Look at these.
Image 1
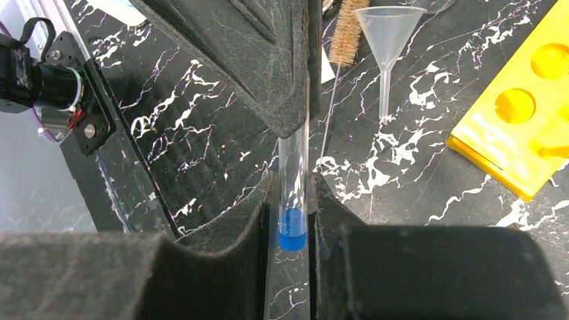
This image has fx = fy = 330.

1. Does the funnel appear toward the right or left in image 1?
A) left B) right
B
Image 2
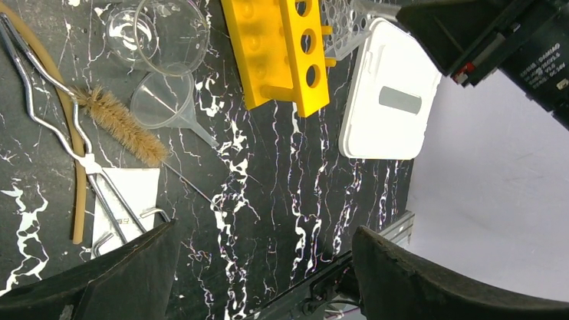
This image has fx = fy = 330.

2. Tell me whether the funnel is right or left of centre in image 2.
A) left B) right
A
